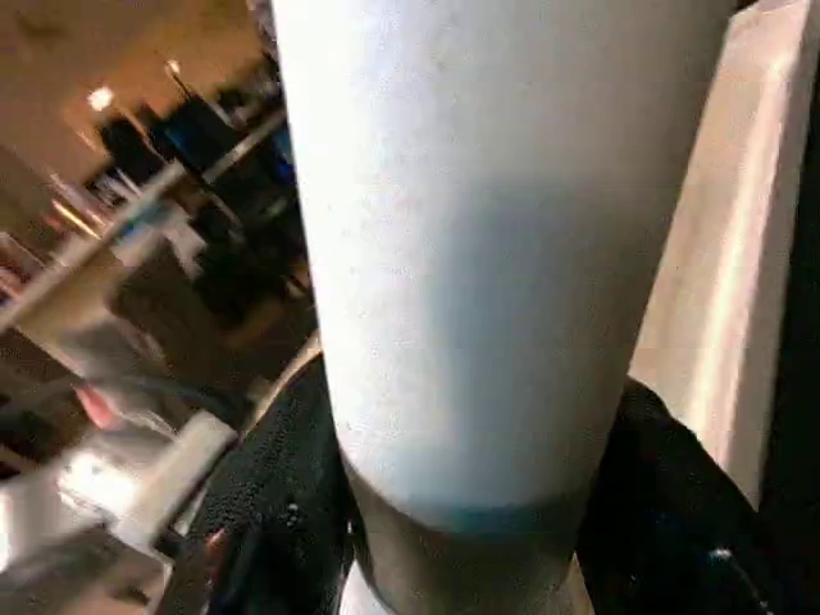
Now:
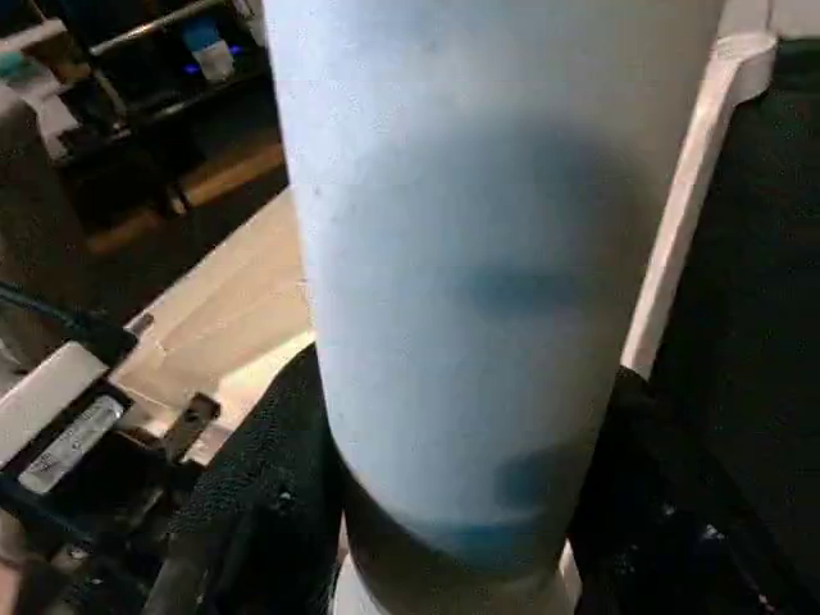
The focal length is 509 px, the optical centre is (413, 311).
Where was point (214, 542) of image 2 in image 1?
on the gripper
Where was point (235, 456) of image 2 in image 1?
on the gripper
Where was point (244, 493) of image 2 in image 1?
on the gripper
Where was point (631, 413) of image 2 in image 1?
on the gripper
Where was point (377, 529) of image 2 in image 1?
on the gripper
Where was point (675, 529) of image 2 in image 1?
on the gripper
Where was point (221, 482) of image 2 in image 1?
on the gripper
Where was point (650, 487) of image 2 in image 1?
on the gripper
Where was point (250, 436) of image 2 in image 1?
on the gripper
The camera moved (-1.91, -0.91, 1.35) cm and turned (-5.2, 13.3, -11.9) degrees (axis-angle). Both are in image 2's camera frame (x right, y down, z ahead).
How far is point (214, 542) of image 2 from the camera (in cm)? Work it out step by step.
Same point in image 1: it moves with the camera, so can't triangulate
Depth by eye ≈ 5.5 cm
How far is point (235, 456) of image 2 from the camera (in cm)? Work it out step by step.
Same point in image 1: it moves with the camera, so can't triangulate
Depth by eye ≈ 6.5 cm
